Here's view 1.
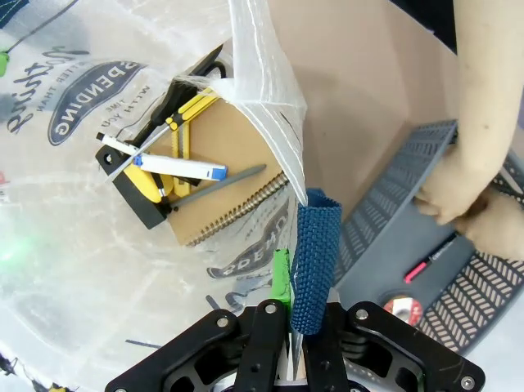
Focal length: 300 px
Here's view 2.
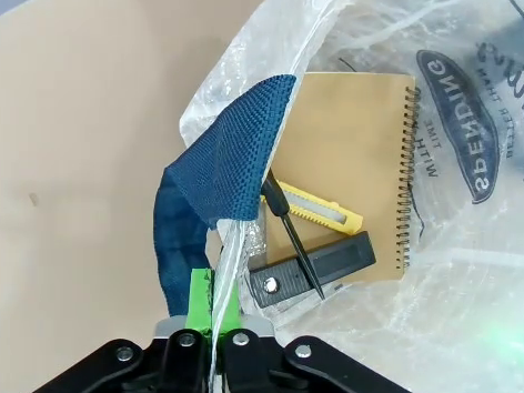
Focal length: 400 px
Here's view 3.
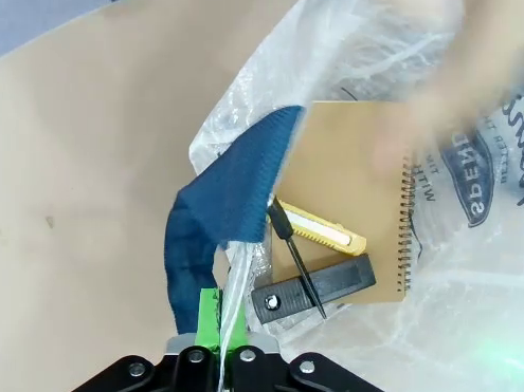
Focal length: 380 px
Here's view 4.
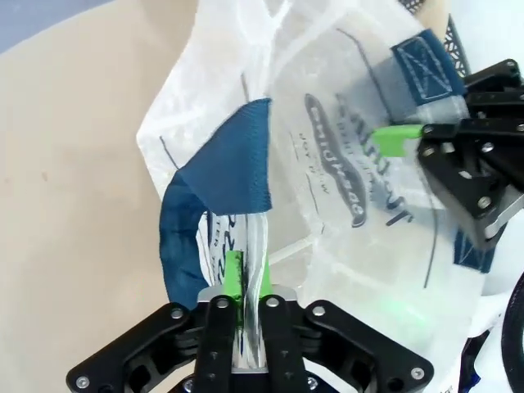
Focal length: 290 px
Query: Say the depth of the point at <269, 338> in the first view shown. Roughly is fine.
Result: 9 centimetres
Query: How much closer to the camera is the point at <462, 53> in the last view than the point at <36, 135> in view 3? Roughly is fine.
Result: 13 centimetres
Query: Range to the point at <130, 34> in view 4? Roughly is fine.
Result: 32 centimetres
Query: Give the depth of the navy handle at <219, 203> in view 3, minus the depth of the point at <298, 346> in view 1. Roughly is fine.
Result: 7 centimetres
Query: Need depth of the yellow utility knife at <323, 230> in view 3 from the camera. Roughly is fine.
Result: 25 centimetres
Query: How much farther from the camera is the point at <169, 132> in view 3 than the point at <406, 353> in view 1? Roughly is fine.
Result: 31 centimetres
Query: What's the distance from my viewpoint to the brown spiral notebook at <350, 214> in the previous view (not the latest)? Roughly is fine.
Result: 26 centimetres
